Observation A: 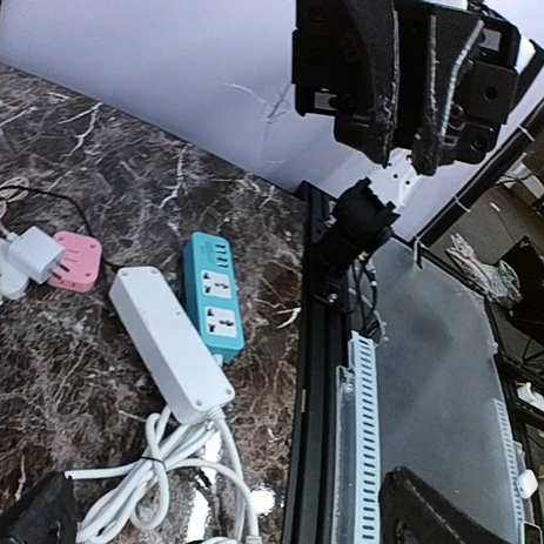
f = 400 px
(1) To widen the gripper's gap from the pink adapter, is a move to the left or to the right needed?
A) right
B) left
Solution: A
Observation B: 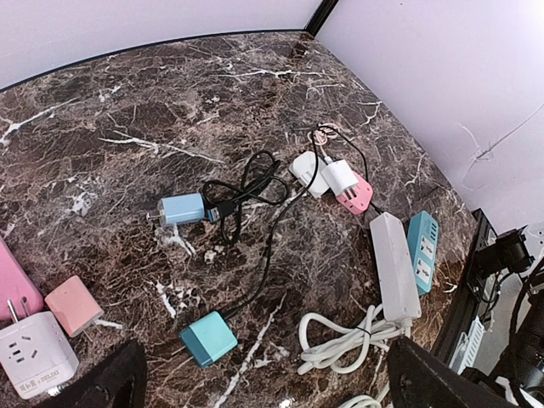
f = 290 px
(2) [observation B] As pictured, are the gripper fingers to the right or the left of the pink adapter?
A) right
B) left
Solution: A
